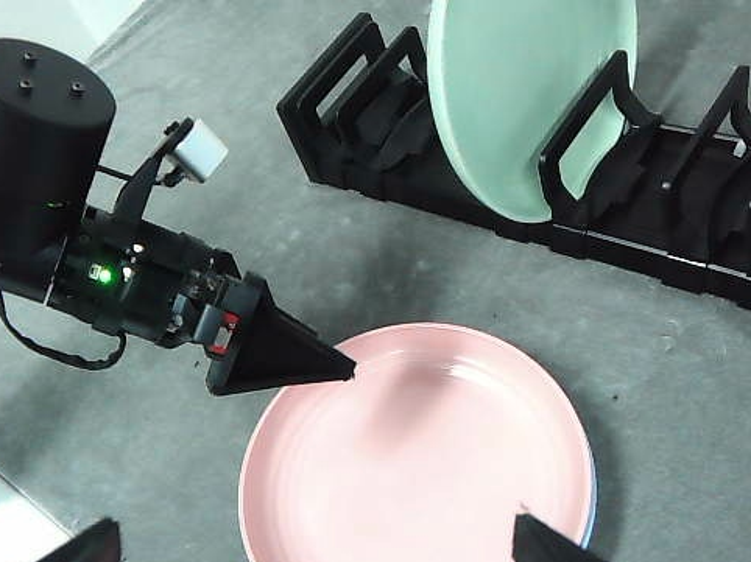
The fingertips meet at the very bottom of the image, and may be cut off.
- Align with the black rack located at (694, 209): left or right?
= right
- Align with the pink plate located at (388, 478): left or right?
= right
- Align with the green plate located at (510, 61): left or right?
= right
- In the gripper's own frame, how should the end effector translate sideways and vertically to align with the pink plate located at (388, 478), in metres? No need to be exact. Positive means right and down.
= 0.04, 0.15
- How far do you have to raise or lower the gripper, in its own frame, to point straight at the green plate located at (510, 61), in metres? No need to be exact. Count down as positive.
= -0.09
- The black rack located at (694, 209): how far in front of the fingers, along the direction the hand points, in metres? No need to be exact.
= 0.33
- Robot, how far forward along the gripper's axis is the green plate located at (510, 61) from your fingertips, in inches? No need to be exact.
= 15
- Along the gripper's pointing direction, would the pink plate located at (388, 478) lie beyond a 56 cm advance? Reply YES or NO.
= NO
